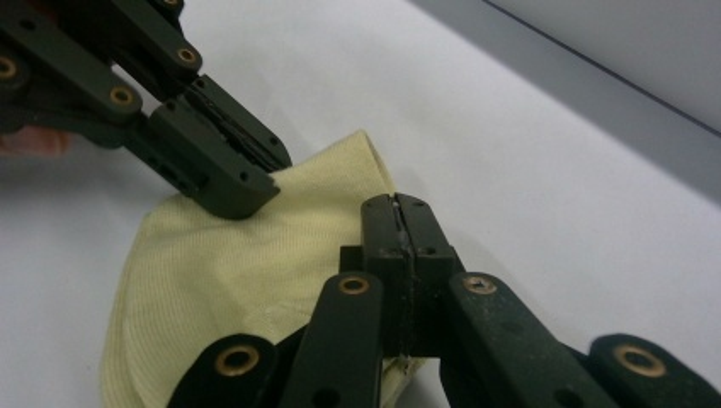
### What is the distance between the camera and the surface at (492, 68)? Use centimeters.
Roughly 16.2 cm from the viewpoint.

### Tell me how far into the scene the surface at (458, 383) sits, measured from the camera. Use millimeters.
Depth: 68 mm.

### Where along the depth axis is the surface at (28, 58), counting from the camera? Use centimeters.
8.6 cm.

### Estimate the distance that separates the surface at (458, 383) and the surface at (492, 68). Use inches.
5.5 in or so.

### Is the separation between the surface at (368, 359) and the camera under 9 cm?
yes

